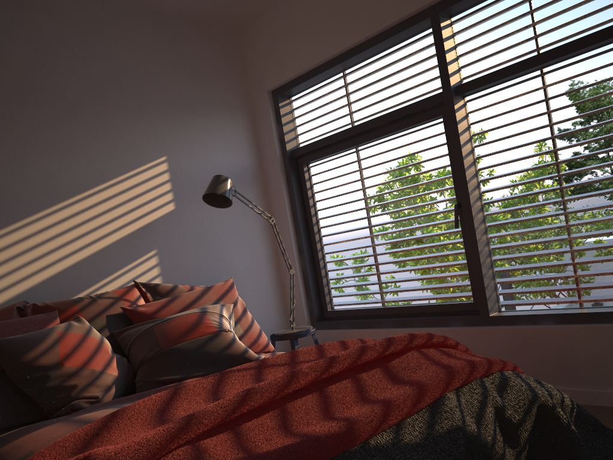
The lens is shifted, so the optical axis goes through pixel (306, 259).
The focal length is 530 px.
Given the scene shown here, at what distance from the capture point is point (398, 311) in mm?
3713

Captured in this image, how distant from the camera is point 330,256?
165 inches

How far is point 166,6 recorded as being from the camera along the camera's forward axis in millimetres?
3757

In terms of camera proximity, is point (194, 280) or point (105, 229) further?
point (194, 280)

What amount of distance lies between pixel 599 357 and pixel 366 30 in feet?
7.86

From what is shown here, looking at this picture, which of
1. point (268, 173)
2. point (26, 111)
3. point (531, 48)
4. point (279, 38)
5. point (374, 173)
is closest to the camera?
point (531, 48)

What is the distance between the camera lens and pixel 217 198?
3445 millimetres

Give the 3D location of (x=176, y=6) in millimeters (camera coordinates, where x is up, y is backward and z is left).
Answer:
(1799, -3782, 925)

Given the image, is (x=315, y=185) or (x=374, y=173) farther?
(x=315, y=185)

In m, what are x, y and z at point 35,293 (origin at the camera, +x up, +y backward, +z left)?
(-0.20, -3.05, 1.56)

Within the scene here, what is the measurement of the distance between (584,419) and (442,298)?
4.58 feet

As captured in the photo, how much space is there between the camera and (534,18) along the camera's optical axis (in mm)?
2876

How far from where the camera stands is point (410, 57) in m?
3.45

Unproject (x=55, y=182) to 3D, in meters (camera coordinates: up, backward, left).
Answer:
(0.46, -3.19, 1.51)

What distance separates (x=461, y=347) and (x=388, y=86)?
2.00 m

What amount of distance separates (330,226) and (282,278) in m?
0.60

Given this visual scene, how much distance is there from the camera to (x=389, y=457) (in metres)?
1.54

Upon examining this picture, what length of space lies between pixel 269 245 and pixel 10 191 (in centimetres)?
191

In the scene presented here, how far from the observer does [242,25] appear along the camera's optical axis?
13.9 ft

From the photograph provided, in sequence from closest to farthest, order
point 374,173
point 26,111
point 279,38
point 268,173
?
point 26,111 < point 374,173 < point 279,38 < point 268,173

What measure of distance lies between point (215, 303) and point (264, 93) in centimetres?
195

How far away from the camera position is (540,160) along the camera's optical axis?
2.95 meters

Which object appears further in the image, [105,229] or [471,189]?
[105,229]
